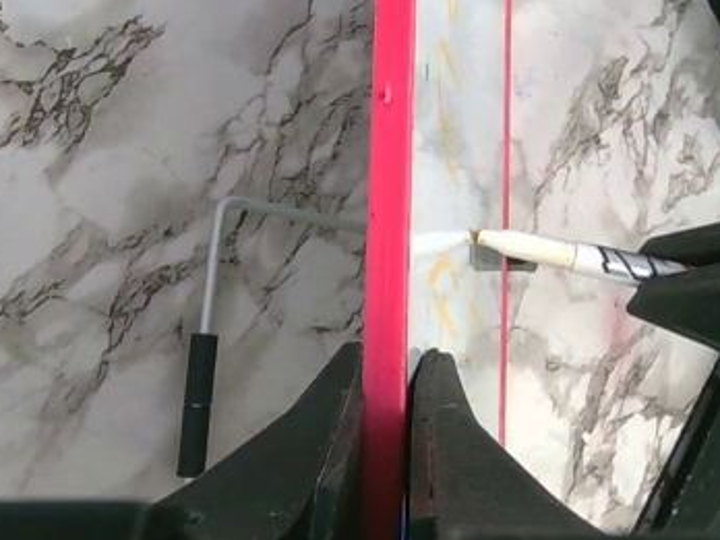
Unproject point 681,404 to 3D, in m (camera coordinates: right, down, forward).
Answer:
(0.211, 0.088, 0.515)

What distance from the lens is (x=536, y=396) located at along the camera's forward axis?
0.43 meters

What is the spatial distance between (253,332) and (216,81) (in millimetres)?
100

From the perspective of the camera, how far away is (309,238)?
346mm

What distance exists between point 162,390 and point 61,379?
3.7cm

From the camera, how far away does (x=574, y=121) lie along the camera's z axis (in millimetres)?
461

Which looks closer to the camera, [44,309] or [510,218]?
[44,309]

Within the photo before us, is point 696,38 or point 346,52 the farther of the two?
point 696,38

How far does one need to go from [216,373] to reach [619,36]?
1.102ft

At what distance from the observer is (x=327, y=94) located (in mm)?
356

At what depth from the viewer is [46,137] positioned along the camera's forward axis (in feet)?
0.93

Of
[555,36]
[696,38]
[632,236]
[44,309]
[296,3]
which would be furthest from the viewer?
[696,38]

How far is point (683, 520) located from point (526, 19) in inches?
12.82

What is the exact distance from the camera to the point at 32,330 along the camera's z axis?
278 mm

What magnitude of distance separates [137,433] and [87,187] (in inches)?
3.52

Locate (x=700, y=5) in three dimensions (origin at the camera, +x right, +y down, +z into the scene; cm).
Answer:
(24.2, -18.8, 55.7)

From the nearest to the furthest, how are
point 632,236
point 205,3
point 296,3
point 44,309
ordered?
point 44,309 < point 205,3 < point 296,3 < point 632,236

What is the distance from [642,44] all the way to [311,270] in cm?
29.8

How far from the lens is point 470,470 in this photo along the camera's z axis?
94 mm

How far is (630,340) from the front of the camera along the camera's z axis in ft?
1.58

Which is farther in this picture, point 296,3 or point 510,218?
point 510,218

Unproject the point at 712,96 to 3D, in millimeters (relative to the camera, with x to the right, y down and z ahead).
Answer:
(252, -124, 561)

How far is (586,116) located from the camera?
46.8 cm
